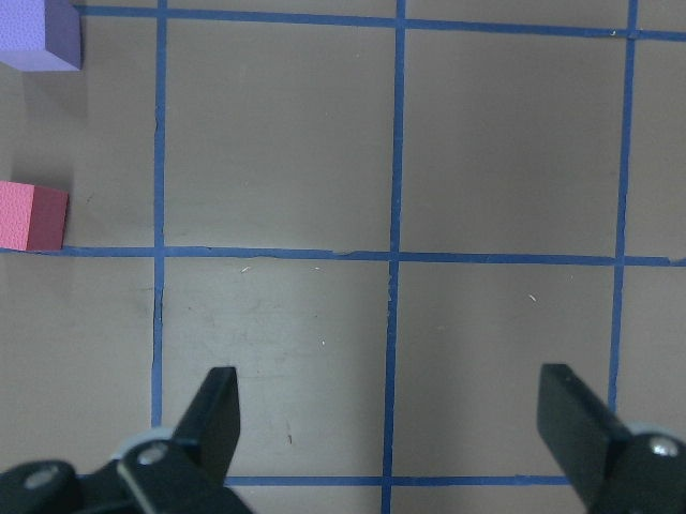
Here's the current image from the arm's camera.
Question: Tell me if the purple block at (42, 35) is nearer to the camera than 80 centimeters.
Answer: Yes

Question: At what distance from the camera does the pinkish-red block at (32, 217) appear? Reply in plain English.
Answer: The pinkish-red block at (32, 217) sits about 44.8 centimeters away.

Question: What's the depth of the point at (207, 452) in this frame? Reply in plain English.
Answer: Depth: 11.5 centimeters.

Question: How far is the purple block at (42, 35) away from the pinkish-red block at (32, 217)? Reply in plain English.
Answer: ~16.1 centimeters

Question: Distance of the point at (562, 216) from the lens? Reply in plain English.
Answer: About 52.6 centimeters.

Question: What's the distance to the point at (119, 406) from the camera position? Reply in plain English.
Answer: About 51.3 centimeters.

